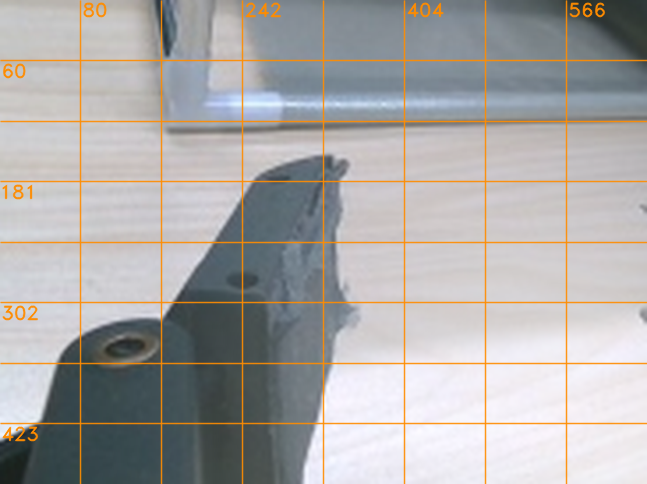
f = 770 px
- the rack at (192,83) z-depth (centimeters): 23
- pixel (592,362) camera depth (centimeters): 21
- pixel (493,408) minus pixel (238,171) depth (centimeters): -5
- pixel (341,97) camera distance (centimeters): 26
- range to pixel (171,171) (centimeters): 24
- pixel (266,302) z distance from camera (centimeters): 8
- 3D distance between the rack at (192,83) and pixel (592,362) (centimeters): 14
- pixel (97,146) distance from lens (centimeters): 24
